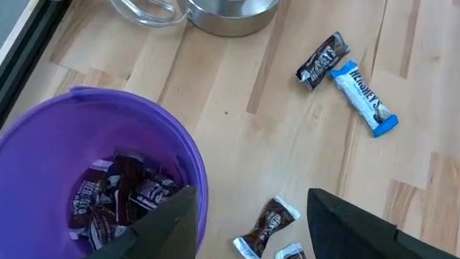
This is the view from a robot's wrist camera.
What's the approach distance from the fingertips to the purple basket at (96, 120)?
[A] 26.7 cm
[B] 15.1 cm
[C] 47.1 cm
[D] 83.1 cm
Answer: [B] 15.1 cm
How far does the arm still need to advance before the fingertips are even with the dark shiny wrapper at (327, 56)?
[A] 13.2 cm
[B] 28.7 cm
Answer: [B] 28.7 cm
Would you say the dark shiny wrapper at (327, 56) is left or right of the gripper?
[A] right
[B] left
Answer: [A] right
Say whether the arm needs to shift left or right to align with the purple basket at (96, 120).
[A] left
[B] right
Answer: [A] left
